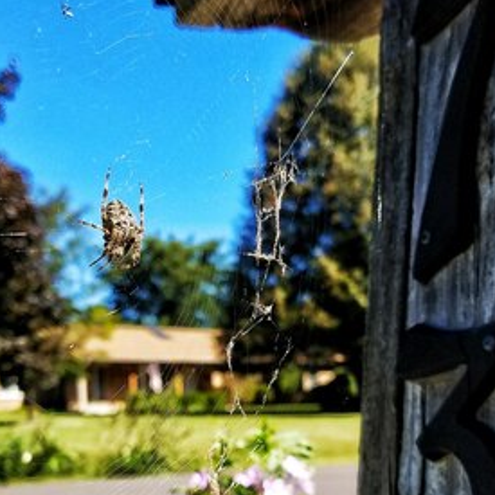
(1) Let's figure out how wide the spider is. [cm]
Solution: 1.5
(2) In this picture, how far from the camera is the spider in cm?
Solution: 35.0
